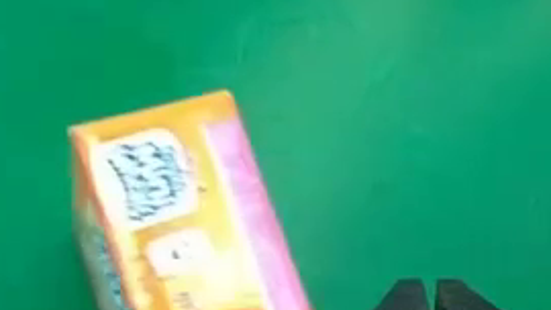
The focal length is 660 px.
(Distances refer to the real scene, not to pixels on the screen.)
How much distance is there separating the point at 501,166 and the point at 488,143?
0.045 feet

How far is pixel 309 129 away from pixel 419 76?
7.1cm

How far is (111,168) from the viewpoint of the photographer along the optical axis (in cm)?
16.3

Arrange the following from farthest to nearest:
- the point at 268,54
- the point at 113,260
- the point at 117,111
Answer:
the point at 268,54 > the point at 117,111 > the point at 113,260

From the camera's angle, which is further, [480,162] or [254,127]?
[480,162]

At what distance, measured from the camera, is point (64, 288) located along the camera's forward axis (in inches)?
10.58

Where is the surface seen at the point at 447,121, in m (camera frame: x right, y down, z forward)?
(0.091, -0.018, 0.339)

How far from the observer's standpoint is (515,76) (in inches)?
14.17

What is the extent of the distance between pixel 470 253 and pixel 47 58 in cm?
21.2

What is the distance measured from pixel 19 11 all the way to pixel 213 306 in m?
0.191

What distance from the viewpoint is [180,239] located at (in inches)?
6.33

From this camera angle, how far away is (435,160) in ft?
1.085

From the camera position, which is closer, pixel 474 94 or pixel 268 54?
pixel 268 54

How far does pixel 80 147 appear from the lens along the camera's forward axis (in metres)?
0.166

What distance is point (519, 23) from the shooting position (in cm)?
37.2

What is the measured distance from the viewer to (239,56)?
318 millimetres

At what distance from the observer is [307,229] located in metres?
0.302

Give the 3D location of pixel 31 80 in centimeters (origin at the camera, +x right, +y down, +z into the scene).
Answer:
(-9.8, -3.0, 29.0)

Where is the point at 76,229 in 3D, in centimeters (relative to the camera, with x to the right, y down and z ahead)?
(-7.5, 2.9, 26.6)

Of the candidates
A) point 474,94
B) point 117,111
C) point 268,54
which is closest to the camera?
point 117,111

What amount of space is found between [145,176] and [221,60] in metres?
0.159

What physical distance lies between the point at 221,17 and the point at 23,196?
0.391 feet
